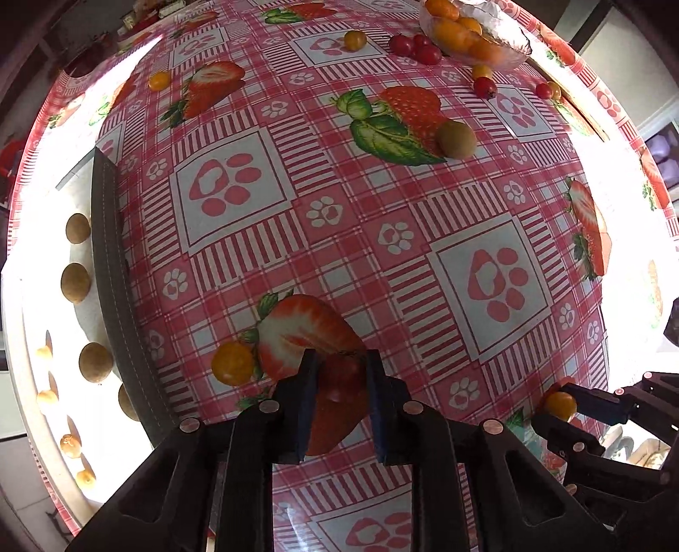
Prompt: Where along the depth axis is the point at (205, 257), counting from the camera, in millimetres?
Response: ~131 mm

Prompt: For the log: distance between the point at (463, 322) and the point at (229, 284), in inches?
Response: ~4.9 in

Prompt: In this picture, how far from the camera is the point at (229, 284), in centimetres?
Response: ~12.9 cm

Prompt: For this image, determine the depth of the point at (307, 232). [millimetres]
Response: ~134 mm

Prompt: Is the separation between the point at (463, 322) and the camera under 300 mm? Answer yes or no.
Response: yes

